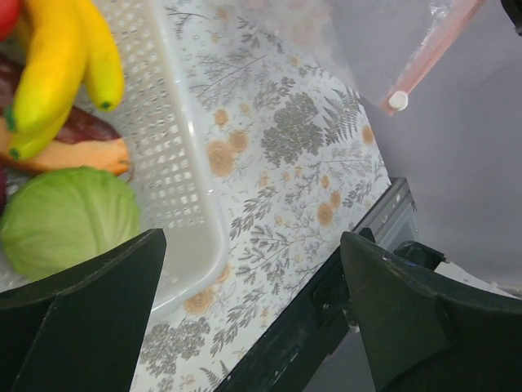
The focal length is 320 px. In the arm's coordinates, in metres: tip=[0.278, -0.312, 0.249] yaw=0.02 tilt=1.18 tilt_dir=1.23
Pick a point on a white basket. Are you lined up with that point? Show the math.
White basket: pixel (155, 118)
Where the gripper would land if lowered straight down: (106, 244)
Offset right in the image ≈ 0.011 m
Offset up in the image ≈ 0.111 m
Image right, in the arm's axes = (cos(yaw), sin(yaw)) = (cos(0.02), sin(0.02)) = (1.000, 0.020)
Image up, in the arm's axes = (-sin(yaw), cos(yaw)) = (-0.020, 1.000)
Move = offset right × image right + offset up × image up = 0.011 × (1.000, 0.020) + 0.111 × (-0.020, 1.000) = (0.009, 0.111) m
Target = tip + move = (0.278, -0.312) + (0.009, 0.111) = (0.287, -0.201) m
Length of the move = √(0.009² + 0.111²) = 0.111 m
Lined up (within 0.02 m)? 0.111 ≥ 0.02, so no
